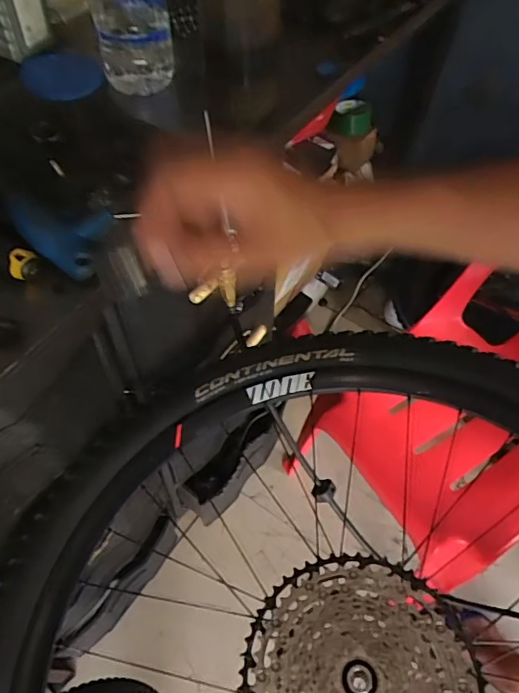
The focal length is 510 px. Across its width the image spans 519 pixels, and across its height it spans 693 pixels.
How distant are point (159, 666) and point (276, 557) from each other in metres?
0.314

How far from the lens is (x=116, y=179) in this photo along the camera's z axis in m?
0.528

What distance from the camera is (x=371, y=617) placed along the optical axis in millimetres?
438

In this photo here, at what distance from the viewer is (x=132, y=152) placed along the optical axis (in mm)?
552

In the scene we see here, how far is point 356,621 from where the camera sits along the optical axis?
436mm

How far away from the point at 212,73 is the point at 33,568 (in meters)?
0.562

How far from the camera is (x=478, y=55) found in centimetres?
96.5

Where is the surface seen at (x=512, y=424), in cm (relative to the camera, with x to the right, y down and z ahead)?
(27.4, 8.4, 55.3)

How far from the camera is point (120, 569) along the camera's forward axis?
93.4 cm

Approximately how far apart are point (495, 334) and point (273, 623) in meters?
0.801

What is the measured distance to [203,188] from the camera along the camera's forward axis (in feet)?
0.937

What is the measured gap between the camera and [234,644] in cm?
105.3

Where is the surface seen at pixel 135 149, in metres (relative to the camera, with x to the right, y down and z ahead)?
(-0.135, -0.213, 0.553)

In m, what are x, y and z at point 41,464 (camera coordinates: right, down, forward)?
(-0.226, 0.123, 0.529)

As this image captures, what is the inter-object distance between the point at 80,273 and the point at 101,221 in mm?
56

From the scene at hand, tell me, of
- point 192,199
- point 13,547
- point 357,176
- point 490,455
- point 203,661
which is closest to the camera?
point 192,199

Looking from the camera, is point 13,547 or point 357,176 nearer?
point 13,547

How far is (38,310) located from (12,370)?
0.079m

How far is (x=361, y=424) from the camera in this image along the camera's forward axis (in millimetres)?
890

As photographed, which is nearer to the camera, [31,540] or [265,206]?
[265,206]

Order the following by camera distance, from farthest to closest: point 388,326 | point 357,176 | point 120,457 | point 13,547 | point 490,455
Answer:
point 388,326, point 357,176, point 490,455, point 120,457, point 13,547

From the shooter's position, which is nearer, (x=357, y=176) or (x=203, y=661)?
(x=203, y=661)

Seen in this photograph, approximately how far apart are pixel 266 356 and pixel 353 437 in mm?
335
